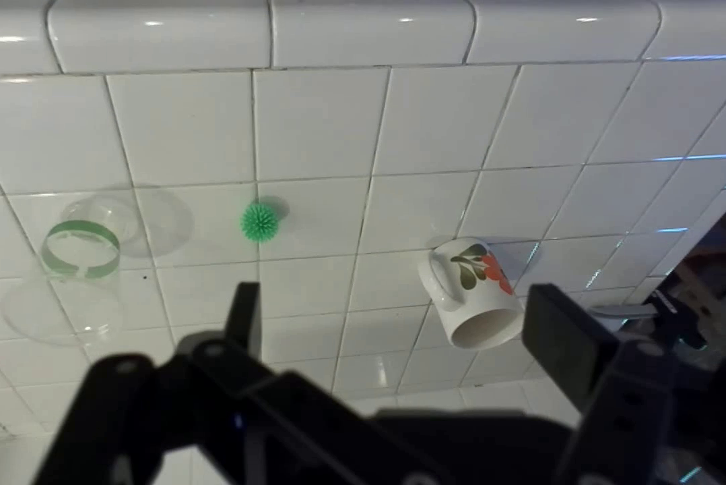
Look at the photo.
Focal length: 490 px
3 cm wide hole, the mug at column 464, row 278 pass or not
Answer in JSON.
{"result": false}
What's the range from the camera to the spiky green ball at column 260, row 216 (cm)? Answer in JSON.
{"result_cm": 47.6}
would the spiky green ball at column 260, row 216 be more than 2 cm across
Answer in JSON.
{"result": true}
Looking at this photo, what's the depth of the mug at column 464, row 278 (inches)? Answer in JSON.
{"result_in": 20.5}
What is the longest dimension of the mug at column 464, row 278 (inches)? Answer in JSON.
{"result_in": 5.1}
